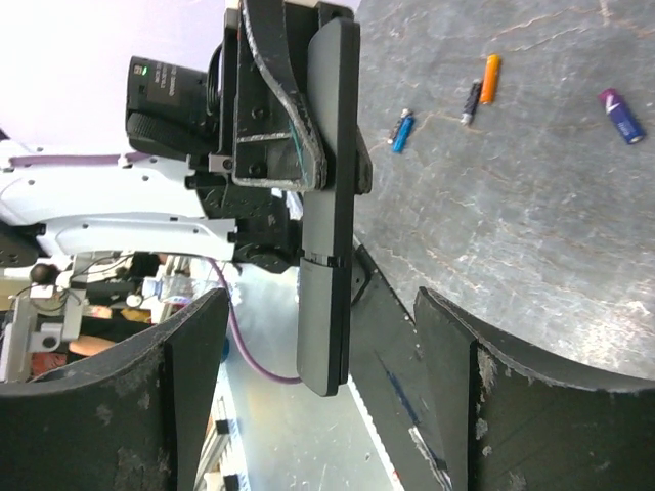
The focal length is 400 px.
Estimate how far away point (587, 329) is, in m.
0.269
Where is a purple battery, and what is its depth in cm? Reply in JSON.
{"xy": [617, 109], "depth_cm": 26.5}
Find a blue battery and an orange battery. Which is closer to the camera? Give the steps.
Blue battery: pixel (407, 122), depth ≈ 45.1 cm
Orange battery: pixel (489, 82), depth ≈ 36.0 cm
Compare the depths: 36.0 < 45.1
Closer: orange battery
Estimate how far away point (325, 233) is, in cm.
16.5
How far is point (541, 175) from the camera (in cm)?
31.3
